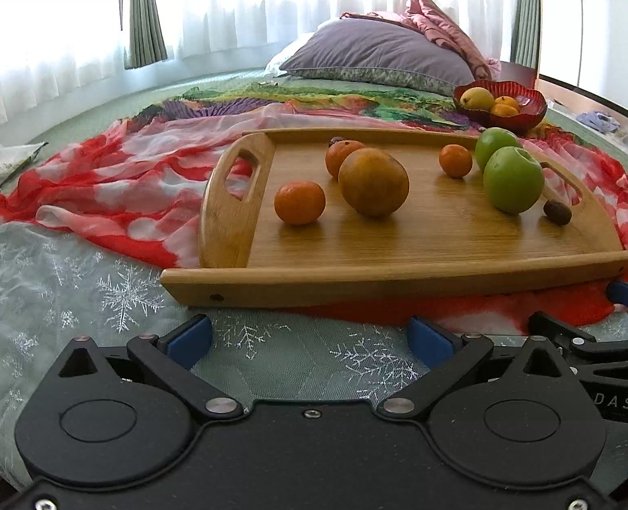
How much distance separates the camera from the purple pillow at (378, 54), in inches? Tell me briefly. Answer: Somewhere near 31.0 inches.
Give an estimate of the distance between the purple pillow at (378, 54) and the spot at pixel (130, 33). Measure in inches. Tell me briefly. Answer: 50.3 inches or so.
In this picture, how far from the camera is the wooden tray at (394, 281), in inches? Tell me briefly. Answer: Approximately 5.8 inches.
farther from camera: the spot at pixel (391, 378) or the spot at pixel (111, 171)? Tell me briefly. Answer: Probably the spot at pixel (111, 171).
